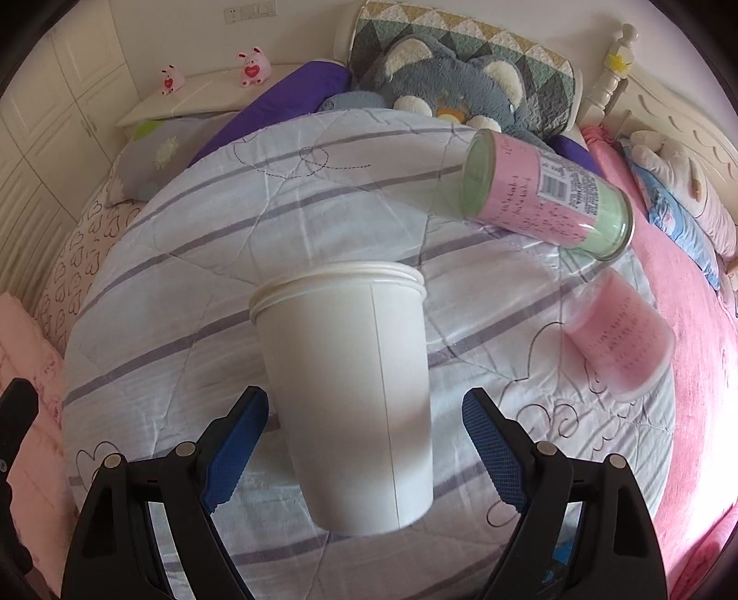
Depth estimate for the spot at pixel (140, 186), please. Answer in a sentence.
=> The spot at pixel (140, 186) appears at a camera distance of 682 millimeters.
From where this photo was taken, how far away is the spot at pixel (455, 536)? Answer in a sentence.
=> The spot at pixel (455, 536) sits 114 millimeters from the camera.
For this image, determine the depth of the spot at pixel (551, 309). Answer in a sentence.
=> The distance from the camera to the spot at pixel (551, 309) is 165 millimeters.
Which is closer to the camera if you compare the spot at pixel (256, 545) and the spot at pixel (267, 249)? Answer in a sentence.
=> Comparing the spot at pixel (256, 545) with the spot at pixel (267, 249), the nearer to the camera is the spot at pixel (256, 545).
